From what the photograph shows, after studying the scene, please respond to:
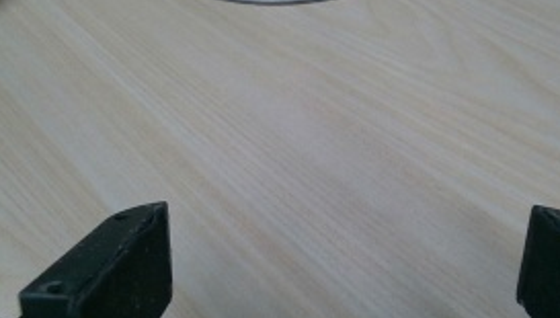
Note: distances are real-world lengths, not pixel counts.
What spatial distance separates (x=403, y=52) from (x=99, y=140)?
0.121 metres

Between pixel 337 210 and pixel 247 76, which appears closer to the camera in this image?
pixel 337 210

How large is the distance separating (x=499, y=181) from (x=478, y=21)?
84mm

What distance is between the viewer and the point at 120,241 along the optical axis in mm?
72

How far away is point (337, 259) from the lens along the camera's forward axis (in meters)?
0.128

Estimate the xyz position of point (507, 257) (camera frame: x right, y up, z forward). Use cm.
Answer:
(6.6, -2.9, 12.4)

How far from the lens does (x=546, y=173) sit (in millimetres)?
141

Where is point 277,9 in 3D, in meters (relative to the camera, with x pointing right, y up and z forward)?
(-0.001, 0.066, 0.203)

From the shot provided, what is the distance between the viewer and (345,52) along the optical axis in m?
0.183

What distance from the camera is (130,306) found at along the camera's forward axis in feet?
0.233

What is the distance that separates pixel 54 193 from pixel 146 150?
3.3 centimetres

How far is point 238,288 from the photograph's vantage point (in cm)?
12.5

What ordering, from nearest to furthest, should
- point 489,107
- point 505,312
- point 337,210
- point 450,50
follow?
point 505,312 < point 337,210 < point 489,107 < point 450,50

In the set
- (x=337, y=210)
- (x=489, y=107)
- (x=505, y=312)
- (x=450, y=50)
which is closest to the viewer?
(x=505, y=312)

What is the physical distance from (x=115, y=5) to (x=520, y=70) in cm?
17.7

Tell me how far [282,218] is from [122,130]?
7.0 cm

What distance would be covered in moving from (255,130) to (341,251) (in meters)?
0.055

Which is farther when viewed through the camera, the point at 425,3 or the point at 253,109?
the point at 425,3

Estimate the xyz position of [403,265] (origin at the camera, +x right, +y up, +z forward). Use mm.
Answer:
(36, -31, 125)

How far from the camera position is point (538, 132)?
15.2cm

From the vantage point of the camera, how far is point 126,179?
5.95 inches

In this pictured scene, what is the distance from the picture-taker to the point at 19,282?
13.1 centimetres

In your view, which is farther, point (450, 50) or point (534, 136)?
point (450, 50)
